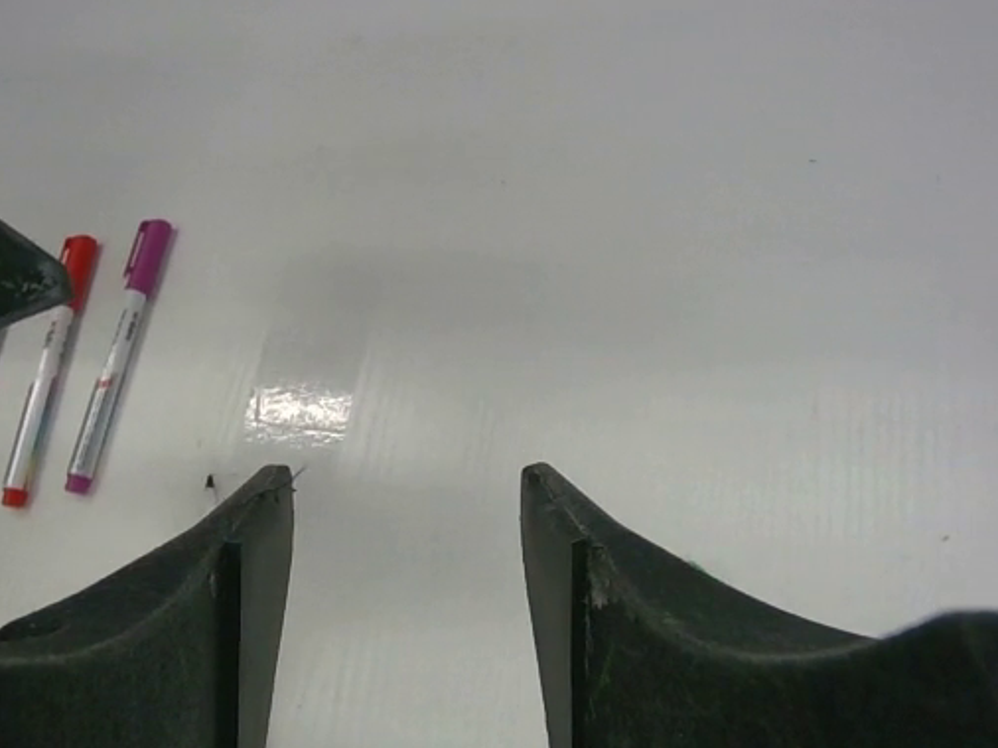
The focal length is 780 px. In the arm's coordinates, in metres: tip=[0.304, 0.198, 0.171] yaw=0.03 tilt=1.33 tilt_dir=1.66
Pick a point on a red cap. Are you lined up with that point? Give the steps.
Red cap: pixel (79, 249)
Spot straight below the gripper: (508, 612)
Error right in the picture ≈ -0.205 m
Error up in the picture ≈ 0.184 m
Picture right, in the arm's axes = (cos(yaw), sin(yaw)) = (cos(0.03), sin(0.03)) = (1.000, 0.030)
Picture up, in the arm's axes = (-sin(yaw), cos(yaw)) = (-0.030, 1.000)
Move = error right × picture right + error up × picture up = -0.205 × (1.000, 0.030) + 0.184 × (-0.030, 1.000) = (-0.211, 0.178) m
Target = tip + move = (0.304, 0.198) + (-0.211, 0.178) = (0.093, 0.376) m
Distance to move = √((-0.211)² + 0.178²) = 0.276 m
Lined up (within 0.02 m)? 0.276 ≥ 0.02, so no
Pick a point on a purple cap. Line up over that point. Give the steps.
Purple cap: pixel (154, 231)
Spot straight below the gripper: (508, 612)
Error right in the picture ≈ -0.163 m
Error up in the picture ≈ 0.188 m
Picture right, in the arm's axes = (cos(yaw), sin(yaw)) = (cos(0.03), sin(0.03)) = (1.000, 0.030)
Picture up, in the arm's axes = (-sin(yaw), cos(yaw)) = (-0.030, 1.000)
Move = error right × picture right + error up × picture up = -0.163 × (1.000, 0.030) + 0.188 × (-0.030, 1.000) = (-0.169, 0.183) m
Target = tip + move = (0.304, 0.198) + (-0.169, 0.183) = (0.135, 0.381) m
Distance to move = √((-0.169)² + 0.183²) = 0.249 m
Lined up before moving (within 0.02 m)? 0.249 ≥ 0.02, so no
